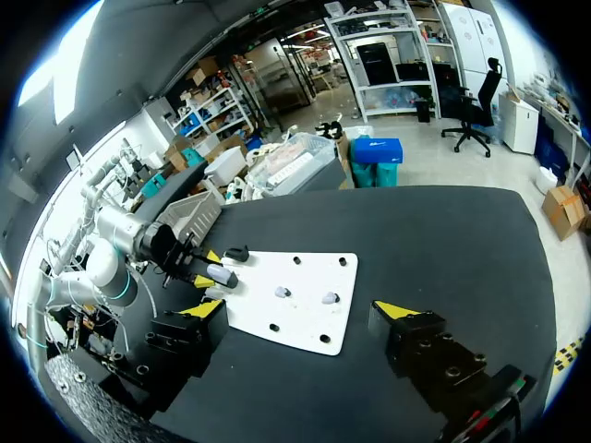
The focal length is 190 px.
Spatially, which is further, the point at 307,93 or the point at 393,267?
the point at 307,93

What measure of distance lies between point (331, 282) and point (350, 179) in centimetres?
92.5

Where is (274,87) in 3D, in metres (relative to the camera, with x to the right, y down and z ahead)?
(-0.686, -4.025, 4.296)

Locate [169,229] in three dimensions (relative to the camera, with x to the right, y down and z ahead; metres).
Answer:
(-0.250, -0.005, 0.315)

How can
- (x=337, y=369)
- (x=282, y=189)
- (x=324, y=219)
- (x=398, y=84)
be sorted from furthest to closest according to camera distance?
(x=398, y=84)
(x=282, y=189)
(x=324, y=219)
(x=337, y=369)

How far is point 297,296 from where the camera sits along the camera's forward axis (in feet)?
0.956

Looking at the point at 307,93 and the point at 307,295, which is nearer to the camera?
the point at 307,295

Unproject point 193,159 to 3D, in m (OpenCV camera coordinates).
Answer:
(-1.743, -1.197, 2.709)

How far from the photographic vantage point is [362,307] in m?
0.247

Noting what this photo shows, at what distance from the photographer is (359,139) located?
49.18 inches

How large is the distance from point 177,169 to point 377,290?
389.4cm

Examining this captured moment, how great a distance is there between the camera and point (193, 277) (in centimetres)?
32.6

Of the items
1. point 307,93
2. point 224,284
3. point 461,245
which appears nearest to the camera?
point 461,245

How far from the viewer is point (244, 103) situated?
111.35 inches

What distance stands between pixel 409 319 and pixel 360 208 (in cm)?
32.4

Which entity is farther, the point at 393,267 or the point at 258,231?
the point at 258,231

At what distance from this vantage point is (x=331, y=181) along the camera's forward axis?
81.7 centimetres

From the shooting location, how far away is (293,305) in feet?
0.933

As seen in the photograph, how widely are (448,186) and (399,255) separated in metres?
0.205

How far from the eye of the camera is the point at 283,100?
457.2cm

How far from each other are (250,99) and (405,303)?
3.579 metres

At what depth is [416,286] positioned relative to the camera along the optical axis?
23.0 cm

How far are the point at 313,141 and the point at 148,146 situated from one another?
480.5 centimetres
